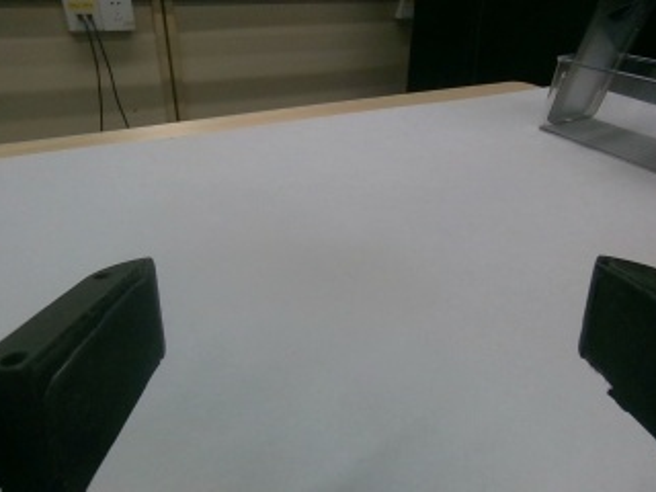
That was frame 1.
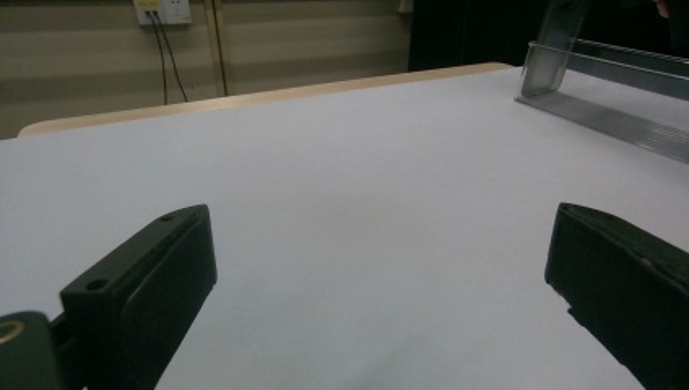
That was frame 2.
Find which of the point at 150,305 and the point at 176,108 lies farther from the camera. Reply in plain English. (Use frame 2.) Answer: It's the point at 176,108.
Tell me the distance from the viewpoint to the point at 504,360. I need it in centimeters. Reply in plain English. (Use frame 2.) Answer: Its depth is about 16.7 cm.
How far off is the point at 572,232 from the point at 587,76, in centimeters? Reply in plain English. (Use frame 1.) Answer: Estimated: 20.5 cm.
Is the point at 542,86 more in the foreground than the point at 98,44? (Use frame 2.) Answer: yes
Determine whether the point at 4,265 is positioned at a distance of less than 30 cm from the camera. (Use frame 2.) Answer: yes
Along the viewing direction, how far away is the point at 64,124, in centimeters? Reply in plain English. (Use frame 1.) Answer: Maybe 129.1 cm.
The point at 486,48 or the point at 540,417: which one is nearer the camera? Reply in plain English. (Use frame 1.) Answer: the point at 540,417
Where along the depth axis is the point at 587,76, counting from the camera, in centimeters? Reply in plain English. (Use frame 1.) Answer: Approximately 41.8 cm.
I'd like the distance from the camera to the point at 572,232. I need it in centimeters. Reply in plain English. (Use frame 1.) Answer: That's 30.4 cm.
